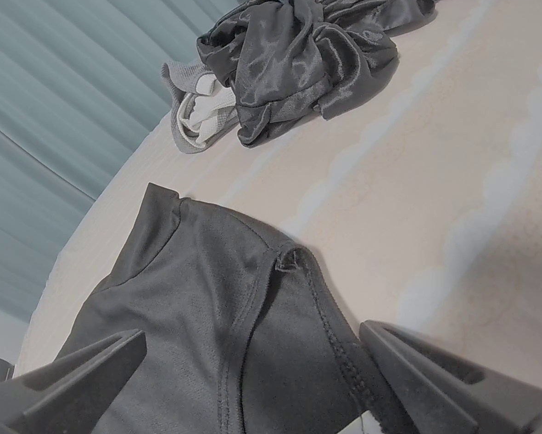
(1) Quick one: the spot at <94, 92> nearer the lens than the spot at <160, 343>? Answer yes or no.
Solution: no
(2) How far is the spot at <424, 218> from me, looking through this camera, in mm? Roughly is fine.
Solution: 91mm
(3) please estimate depth for the spot at <161, 378>
(in mm) Roughly is fine.
Solution: 117mm
(4) Tell me how far it is between the spot at <230, 189> and the spot at <160, 343>. (in mm) Roughly is fine.
Solution: 131mm
(5) What's the z-distance of the spot at <230, 189> from the camera, in mm? Roughly is fine.
Solution: 200mm
